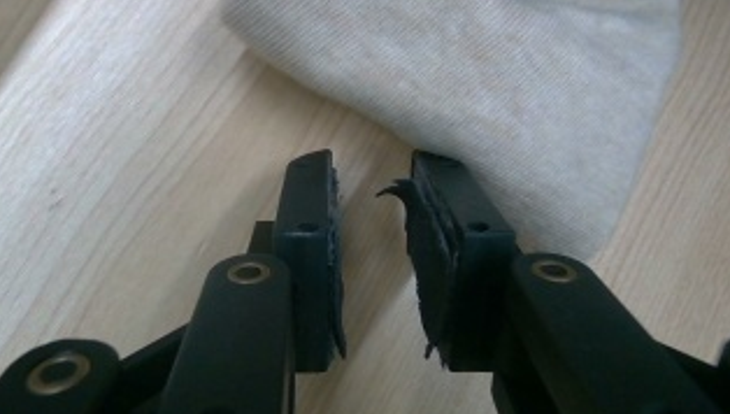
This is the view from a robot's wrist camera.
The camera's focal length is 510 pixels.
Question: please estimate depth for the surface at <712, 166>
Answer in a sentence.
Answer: The camera is 5.1 in from the surface at <712, 166>.

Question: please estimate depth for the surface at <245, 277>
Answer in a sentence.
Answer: The camera is 2.8 in from the surface at <245, 277>.

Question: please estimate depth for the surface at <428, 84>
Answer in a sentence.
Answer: The camera is 3.5 in from the surface at <428, 84>.

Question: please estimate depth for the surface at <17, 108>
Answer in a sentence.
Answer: The camera is 3.9 in from the surface at <17, 108>.

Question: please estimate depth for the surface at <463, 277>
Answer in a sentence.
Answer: The camera is 2.9 in from the surface at <463, 277>.

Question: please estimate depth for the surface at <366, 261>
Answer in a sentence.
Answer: The camera is 4.4 in from the surface at <366, 261>.

